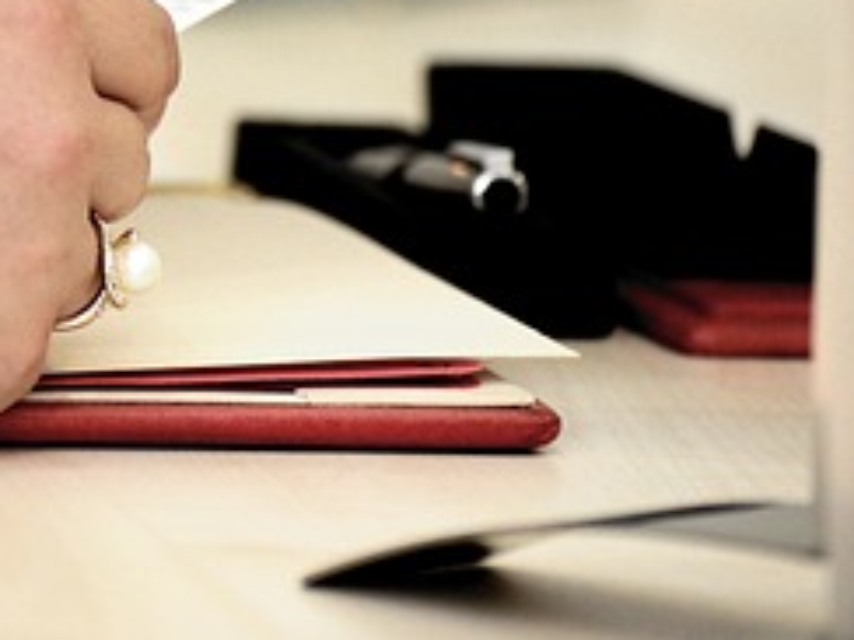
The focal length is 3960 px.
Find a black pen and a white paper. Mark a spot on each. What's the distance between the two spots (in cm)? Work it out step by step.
Black pen: pixel (449, 173), depth ≈ 80.7 cm
White paper: pixel (285, 299), depth ≈ 73.3 cm
Difference in the image plane ≈ 4.6 cm
Depth difference = 80.7 - 73.3 = 7.4 cm
Total distance = √(difference in the image plane² + depth difference²) = √(4.6² + 7.4²) = 8.7 cm
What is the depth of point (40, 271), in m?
0.68
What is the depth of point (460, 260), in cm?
76.8
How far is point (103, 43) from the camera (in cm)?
70.1
